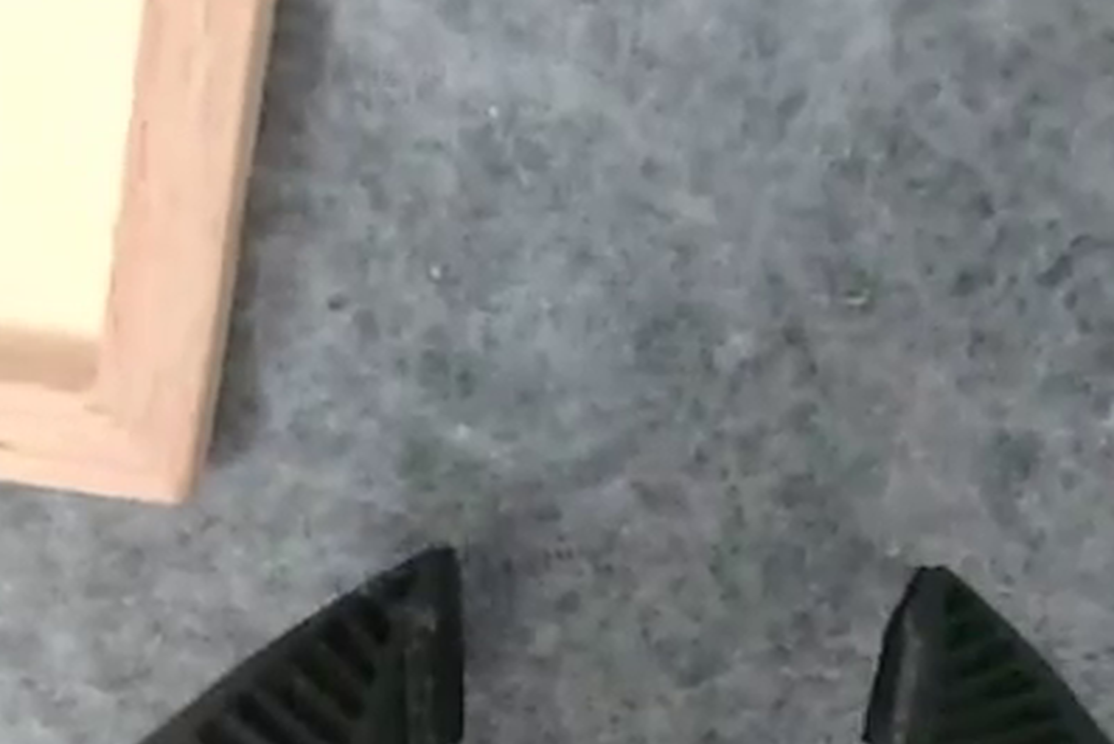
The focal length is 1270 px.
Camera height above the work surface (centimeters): 12
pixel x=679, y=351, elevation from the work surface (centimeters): 0
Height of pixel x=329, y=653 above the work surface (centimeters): 2
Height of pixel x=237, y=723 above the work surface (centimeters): 3
